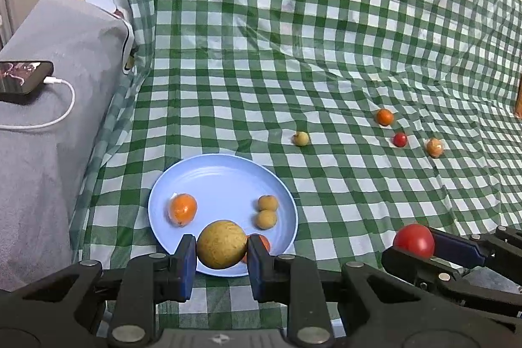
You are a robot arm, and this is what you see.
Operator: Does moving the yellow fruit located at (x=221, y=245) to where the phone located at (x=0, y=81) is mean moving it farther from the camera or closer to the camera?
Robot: Farther
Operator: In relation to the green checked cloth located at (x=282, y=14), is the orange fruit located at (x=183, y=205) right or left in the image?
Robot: Left
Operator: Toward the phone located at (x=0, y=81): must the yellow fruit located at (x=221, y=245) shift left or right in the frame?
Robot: Left
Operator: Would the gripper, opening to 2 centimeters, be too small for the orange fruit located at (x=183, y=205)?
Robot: Yep
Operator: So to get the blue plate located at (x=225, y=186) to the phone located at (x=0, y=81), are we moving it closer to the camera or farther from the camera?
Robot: Closer
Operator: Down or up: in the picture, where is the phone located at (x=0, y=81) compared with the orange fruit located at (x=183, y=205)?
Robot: Up
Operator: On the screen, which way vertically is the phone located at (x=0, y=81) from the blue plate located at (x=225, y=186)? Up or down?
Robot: Up
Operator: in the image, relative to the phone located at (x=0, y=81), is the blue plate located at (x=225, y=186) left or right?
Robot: Right
